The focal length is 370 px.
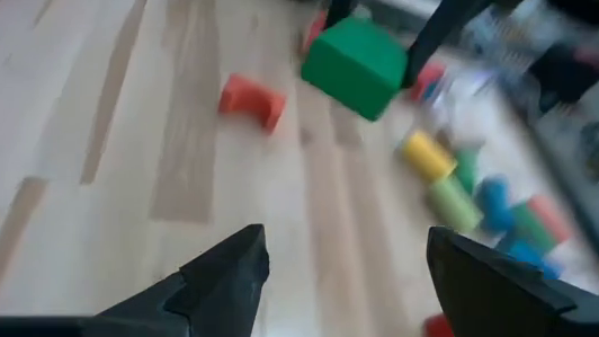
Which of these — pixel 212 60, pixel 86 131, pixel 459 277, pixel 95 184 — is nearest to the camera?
pixel 459 277

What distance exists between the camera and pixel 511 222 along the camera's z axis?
39.4cm

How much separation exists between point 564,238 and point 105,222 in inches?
18.51

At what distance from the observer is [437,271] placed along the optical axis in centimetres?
10.1

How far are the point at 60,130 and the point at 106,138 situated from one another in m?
0.034

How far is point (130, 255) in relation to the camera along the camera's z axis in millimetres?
266

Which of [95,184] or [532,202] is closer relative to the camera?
[95,184]

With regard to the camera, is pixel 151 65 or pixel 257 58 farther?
pixel 257 58

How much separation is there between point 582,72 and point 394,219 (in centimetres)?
326.2

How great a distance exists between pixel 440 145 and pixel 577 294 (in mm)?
438

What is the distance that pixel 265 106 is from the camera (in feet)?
1.263

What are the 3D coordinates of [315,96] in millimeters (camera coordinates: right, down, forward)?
(21, -88, 451)

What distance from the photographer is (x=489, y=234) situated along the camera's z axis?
407mm

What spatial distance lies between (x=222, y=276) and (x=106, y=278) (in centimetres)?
21.8

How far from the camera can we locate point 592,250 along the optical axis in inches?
18.19

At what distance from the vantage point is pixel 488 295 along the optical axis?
7.6 centimetres

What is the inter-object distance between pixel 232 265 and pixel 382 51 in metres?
0.091

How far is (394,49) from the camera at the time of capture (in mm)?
139

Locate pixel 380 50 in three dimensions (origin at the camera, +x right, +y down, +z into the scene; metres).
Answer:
(0.029, -0.042, 0.129)

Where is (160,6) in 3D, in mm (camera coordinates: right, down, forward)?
(-164, -192, 445)

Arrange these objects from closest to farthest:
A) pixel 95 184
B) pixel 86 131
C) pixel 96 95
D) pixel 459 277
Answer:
pixel 459 277 → pixel 95 184 → pixel 86 131 → pixel 96 95

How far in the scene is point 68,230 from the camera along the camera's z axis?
0.261m

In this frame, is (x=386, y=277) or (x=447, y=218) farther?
(x=447, y=218)
